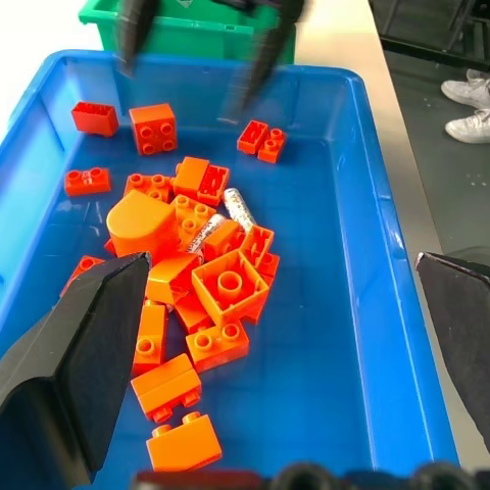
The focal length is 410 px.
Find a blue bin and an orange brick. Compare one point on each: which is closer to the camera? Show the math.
Blue bin: at (334, 388), depth ≈ 21.0 cm
Orange brick: at (184, 448), depth ≈ 17.4 cm
Depths: 17.4 < 21.0
Closer: orange brick
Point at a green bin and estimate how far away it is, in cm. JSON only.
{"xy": [191, 28], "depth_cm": 29.1}
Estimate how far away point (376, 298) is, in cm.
20.5
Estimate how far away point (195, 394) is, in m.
0.192
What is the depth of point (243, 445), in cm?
19.0
